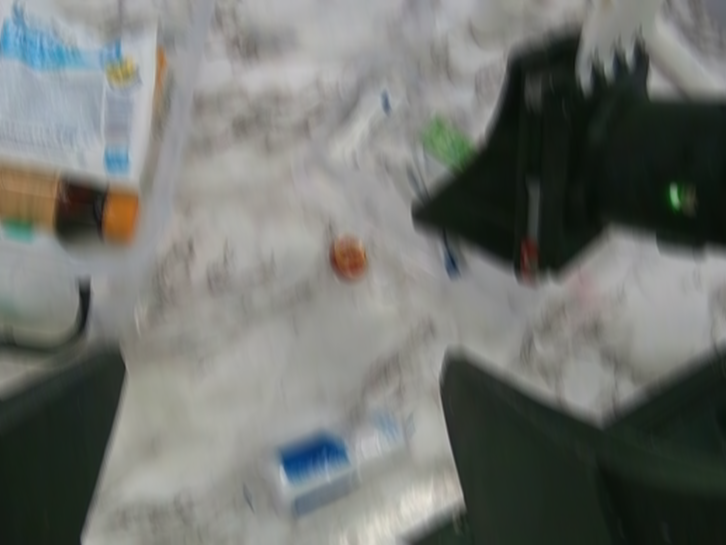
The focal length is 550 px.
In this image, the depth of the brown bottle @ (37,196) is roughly 11.8 inches.
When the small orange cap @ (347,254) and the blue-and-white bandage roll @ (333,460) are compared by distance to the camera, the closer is the blue-and-white bandage roll.
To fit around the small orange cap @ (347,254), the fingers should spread 1.0 inches.
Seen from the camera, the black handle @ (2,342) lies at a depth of 9.5 inches.
